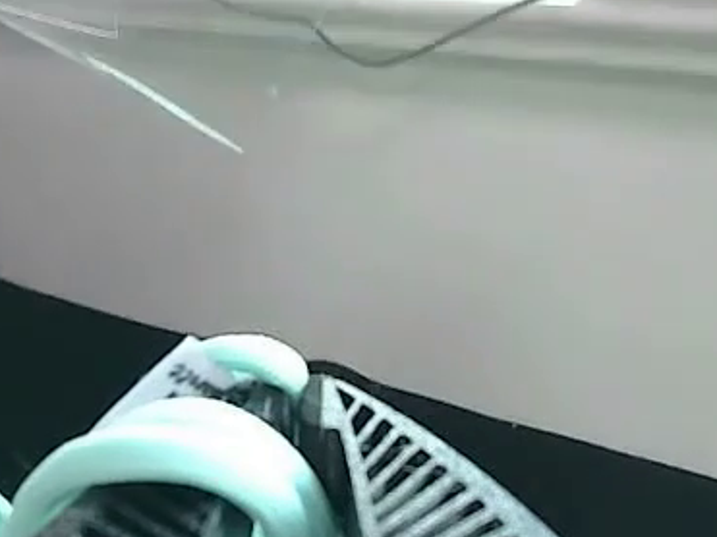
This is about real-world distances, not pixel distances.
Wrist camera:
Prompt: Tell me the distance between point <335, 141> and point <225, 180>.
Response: 9.8 centimeters

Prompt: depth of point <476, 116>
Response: 46.3 centimeters

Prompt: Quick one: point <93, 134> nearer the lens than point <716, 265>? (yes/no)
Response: no

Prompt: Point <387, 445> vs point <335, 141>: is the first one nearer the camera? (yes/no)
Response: yes

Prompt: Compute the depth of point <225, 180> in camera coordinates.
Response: 57.9 centimeters

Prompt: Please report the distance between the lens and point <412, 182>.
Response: 50.4 centimeters

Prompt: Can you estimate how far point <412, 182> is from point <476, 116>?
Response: 6.0 centimeters

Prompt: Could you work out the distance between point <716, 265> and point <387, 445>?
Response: 36.6 centimeters

